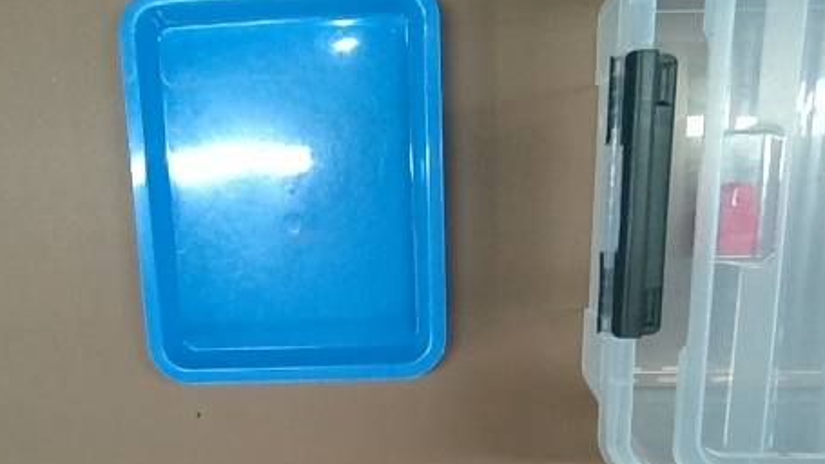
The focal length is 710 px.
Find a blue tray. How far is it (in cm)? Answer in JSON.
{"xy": [287, 96], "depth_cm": 60.3}
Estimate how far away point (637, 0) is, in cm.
42.4
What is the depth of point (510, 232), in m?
0.616
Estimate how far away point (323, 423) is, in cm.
65.9
